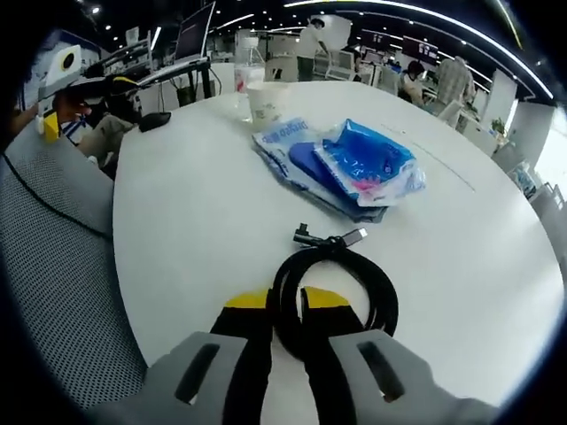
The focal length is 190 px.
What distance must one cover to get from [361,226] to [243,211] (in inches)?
4.95

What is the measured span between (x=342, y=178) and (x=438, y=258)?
0.490ft

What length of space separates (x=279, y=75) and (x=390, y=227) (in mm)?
5448

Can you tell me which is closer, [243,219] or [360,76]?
[243,219]

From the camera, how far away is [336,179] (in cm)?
18.6

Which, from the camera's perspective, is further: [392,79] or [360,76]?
[360,76]

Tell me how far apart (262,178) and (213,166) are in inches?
3.03

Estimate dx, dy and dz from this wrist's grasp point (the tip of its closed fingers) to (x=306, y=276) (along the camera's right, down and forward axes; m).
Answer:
(0.005, 0.001, 0.021)

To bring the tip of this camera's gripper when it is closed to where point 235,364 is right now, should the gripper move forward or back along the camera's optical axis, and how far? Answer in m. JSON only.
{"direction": "back", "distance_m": 0.084}

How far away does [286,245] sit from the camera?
168 mm

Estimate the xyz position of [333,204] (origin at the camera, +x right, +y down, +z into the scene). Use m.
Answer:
(0.048, -0.004, 0.191)

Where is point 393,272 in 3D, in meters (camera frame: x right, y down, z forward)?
(0.102, 0.060, 0.151)

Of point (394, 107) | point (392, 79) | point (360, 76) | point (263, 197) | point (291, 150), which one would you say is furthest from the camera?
point (360, 76)

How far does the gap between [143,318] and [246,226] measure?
5.49 inches

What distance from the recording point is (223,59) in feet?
14.28

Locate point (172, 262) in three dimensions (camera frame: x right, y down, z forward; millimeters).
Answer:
(-108, 50, 148)

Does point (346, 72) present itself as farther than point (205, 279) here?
Yes

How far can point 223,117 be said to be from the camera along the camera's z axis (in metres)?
0.37

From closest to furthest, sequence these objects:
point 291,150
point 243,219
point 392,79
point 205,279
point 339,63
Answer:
point 205,279 → point 243,219 → point 291,150 → point 392,79 → point 339,63

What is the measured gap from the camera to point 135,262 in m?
0.14

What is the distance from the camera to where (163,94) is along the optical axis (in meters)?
1.19

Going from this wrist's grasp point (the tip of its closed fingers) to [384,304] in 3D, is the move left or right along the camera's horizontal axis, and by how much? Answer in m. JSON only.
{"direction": "right", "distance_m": 0.068}

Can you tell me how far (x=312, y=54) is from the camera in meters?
2.60

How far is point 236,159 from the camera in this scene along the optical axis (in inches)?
10.02

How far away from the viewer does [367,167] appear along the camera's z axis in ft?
0.63

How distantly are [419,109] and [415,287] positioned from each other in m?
0.91

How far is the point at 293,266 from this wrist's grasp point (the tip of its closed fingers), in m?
0.02
